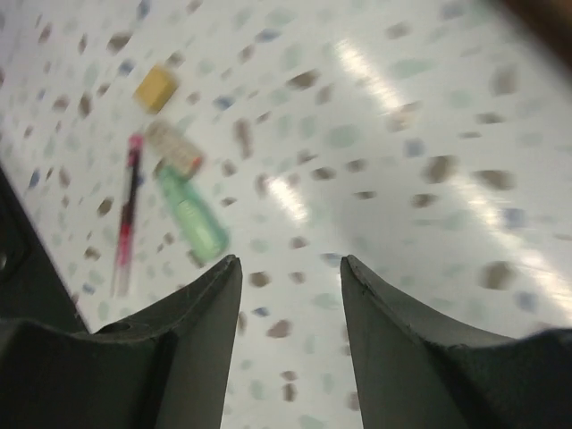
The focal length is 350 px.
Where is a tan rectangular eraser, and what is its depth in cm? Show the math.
Position in the image: (157, 87)
Endpoints: (143, 105), (169, 71)
Apparent size = √((169 − 143)² + (105 − 71)²) = 43 px
Physical size ≈ 3.5 cm
Distance from the camera = focal length × physical size ÷ apparent size = 350 × 3.5 ÷ 43 = 28.5 cm
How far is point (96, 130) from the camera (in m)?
0.322
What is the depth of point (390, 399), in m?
0.076
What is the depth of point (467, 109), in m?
0.209
